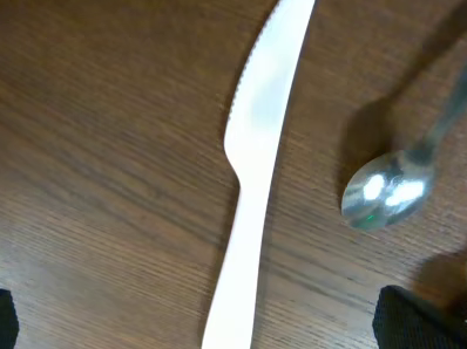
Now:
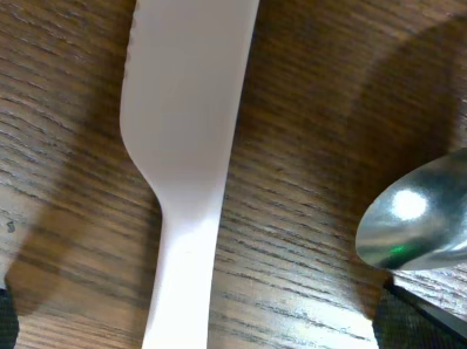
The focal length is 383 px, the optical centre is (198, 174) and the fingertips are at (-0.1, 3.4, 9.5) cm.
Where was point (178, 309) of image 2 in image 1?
[242, 250]
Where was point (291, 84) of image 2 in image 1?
[306, 126]
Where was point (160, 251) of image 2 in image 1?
[235, 213]
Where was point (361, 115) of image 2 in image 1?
[340, 143]
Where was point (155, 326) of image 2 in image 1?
[228, 262]
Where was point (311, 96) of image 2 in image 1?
[315, 132]
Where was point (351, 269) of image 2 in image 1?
[340, 230]
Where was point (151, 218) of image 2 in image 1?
[232, 193]
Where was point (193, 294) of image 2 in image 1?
[251, 240]
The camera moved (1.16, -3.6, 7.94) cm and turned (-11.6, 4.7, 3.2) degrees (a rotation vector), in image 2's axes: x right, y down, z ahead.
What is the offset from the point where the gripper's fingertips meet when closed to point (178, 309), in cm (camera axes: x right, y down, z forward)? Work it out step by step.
Same point in image 1: (242, 250)
Lens distortion: small
With the camera's turn undone = (242, 250) rotated by (11.6, -4.7, -3.2) degrees = (212, 170)
Parallax in y = 170 - 309 = -139 px
Pixels from centre = 170 - 174 = -4 px
Depth = (focal length * move down - pixels from centre * move ahead) / parallax = (383 * (-3.6) - (-4) * 7.94) / (-139) = (-1378.8 - (-31.76)) / (-139) = -1347.04 / (-139) = 9.7 cm
Right of the camera = (x - centre x) * depth / focal length = (178 - 198) * 9.7 / 383 = -0.5 cm
Down from the camera = (y - centre y) * depth / focal length = (309 - 174) * 9.7 / 383 = 3.4 cm
Offset = (right, down, depth) - fingertips = (-0.5, 3.4, 9.7) - (-0.1, 3.4, 9.5) = (-0.4, 0.0, 0.2) cm
Between the fingers? yes
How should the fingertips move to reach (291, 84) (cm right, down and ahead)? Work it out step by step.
Same point in image 1: (306, 126)
Lens distortion: small
With the camera's turn undone = (306, 126) rotated by (11.6, -4.7, -3.2) degrees = (272, 40)
Parallax in y = 40 - 84 = -44 px
Pixels from centre = 40 - 174 = -134 px
Depth = (focal length * move down - pixels from centre * move ahead) / parallax = (383 * (-3.6) - (-134) * 7.94) / (-44) = (-1378.8 - (-1063.96)) / (-44) = -314.84 / (-44) = 7.2 cm
Right of the camera = (x - centre x) * depth / focal length = (291 - 198) * 7.2 / 383 = 1.7 cm
Down from the camera = (y - centre y) * depth / focal length = (84 - 174) * 7.2 / 383 = -1.7 cm
Offset = (right, down, depth) - fingertips = (1.7, -1.7, 7.2) - (-0.1, 3.4, 9.5) = (1.8, -5.1, -2.3) cm
Between the fingers? no
